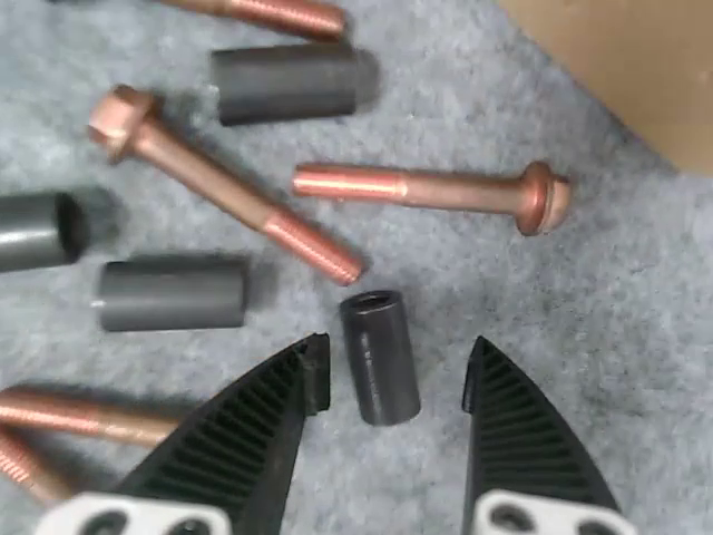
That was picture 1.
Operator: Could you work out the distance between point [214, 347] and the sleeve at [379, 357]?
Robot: 4.7 cm.
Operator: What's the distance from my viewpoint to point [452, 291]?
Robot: 15.4 cm.
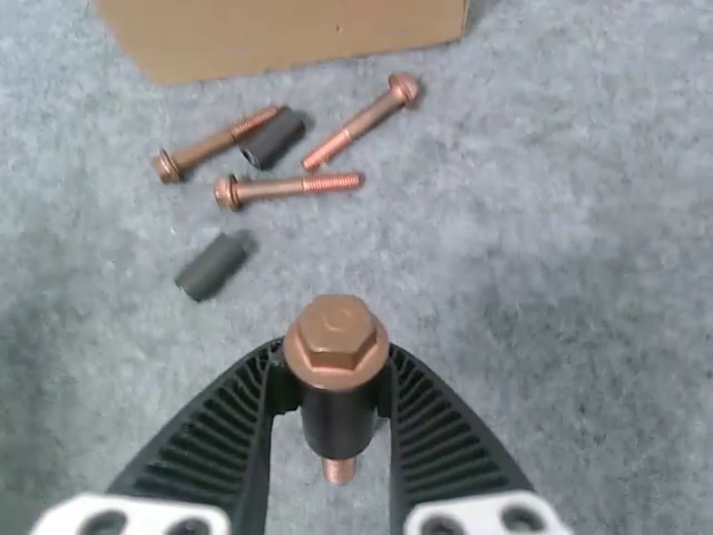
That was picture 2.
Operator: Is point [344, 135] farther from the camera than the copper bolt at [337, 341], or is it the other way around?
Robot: Point [344, 135].
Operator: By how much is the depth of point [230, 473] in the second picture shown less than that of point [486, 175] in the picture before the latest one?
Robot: 6.5 cm.
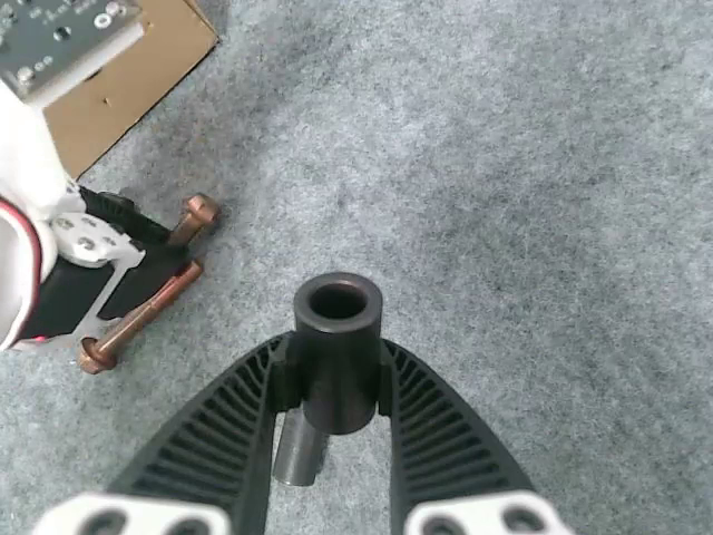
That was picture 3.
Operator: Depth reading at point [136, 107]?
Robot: 28.1 cm.
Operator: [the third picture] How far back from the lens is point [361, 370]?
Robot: 11.5 cm.
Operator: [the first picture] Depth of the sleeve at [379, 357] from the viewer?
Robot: 13.4 cm.
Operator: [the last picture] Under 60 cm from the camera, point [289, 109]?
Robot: Yep.
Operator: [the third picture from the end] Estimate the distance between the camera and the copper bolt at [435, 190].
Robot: 13.7 cm.
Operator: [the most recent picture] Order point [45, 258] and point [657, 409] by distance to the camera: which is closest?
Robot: Point [45, 258].
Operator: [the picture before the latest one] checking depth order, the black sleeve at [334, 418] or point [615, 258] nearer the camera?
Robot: The black sleeve at [334, 418].
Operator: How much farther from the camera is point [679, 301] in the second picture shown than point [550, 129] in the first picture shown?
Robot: 8.1 cm.
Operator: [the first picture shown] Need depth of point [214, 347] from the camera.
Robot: 14.3 cm.
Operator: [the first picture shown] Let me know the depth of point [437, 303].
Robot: 15.3 cm.
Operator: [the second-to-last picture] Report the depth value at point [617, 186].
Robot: 25.3 cm.
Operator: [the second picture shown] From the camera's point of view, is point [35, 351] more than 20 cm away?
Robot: Yep.
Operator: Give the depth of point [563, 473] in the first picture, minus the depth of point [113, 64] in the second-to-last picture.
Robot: -23.1 cm.
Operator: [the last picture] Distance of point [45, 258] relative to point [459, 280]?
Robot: 14.9 cm.
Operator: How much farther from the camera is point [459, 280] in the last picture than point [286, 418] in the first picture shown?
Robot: 11.1 cm.
